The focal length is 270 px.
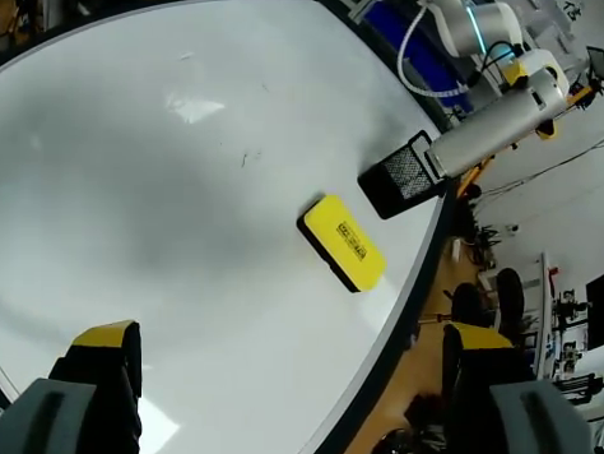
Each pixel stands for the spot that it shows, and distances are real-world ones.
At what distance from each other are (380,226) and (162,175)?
0.279 meters

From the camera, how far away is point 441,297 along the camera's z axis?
1.732 metres

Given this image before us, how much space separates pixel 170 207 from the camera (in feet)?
0.722

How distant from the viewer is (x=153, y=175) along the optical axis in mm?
219

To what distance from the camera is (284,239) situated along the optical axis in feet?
0.899

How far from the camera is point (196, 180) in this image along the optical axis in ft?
0.791

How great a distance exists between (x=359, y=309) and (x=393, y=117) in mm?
388

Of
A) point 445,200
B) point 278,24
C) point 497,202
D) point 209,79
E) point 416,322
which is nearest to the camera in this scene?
point 209,79

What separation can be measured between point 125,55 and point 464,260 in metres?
2.550

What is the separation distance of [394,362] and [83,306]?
0.348 metres

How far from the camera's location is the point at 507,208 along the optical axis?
2148 mm

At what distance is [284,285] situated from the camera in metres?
0.259

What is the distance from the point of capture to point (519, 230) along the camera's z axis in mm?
2174

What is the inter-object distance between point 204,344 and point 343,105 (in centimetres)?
39.5

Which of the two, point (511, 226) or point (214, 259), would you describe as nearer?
point (214, 259)

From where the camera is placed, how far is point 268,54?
1.168 feet

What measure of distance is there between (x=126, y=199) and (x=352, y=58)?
1.739 ft

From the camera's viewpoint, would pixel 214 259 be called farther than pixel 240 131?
No

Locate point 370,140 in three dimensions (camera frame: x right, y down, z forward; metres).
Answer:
(0.112, -0.139, 0.414)

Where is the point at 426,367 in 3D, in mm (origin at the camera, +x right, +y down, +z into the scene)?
(825, 941, 1469)

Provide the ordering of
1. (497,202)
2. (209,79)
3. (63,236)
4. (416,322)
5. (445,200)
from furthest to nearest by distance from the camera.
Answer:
(497,202) > (445,200) > (416,322) > (209,79) > (63,236)

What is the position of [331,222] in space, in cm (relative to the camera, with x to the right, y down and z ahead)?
(3.1, -0.5, 28.1)

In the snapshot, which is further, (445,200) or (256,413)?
(445,200)
